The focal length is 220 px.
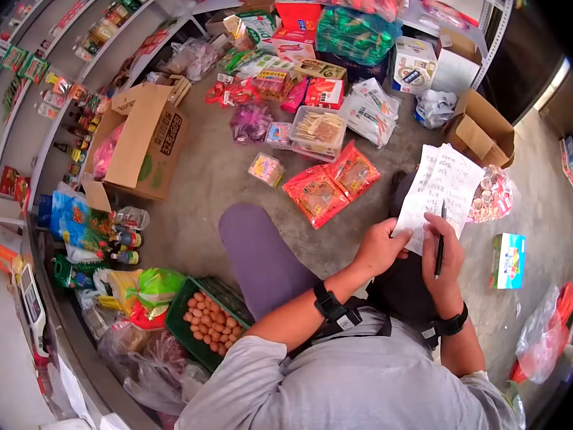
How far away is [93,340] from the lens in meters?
0.96

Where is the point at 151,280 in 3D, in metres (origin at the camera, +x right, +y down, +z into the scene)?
(-0.611, 0.296, 0.837)

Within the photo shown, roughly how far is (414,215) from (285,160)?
775mm

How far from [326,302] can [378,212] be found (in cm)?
67.6

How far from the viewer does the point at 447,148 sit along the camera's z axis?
11.95 inches

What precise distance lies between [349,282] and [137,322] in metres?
1.04

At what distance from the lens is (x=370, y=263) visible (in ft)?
1.14

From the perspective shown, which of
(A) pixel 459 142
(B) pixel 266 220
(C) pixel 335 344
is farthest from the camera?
(A) pixel 459 142

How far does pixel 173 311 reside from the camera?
885 mm

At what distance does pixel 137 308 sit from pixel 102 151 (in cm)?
89.4

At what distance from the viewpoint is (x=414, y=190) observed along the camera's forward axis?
0.35m

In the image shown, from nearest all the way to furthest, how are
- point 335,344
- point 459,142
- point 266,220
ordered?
1. point 335,344
2. point 266,220
3. point 459,142

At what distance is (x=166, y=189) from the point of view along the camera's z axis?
1.19 metres

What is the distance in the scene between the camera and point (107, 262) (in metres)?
1.07

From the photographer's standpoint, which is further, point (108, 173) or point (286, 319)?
point (108, 173)

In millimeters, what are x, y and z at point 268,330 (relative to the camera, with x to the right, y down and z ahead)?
(-27, 197, 341)

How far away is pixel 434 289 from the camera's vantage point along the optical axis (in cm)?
29.1

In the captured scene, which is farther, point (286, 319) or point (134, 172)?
point (134, 172)

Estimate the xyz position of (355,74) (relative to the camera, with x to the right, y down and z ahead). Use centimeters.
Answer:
(36.8, -71.9, 92.7)

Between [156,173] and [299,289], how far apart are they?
3.384ft

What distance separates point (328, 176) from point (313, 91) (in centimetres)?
42.4

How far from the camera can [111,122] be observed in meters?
0.96
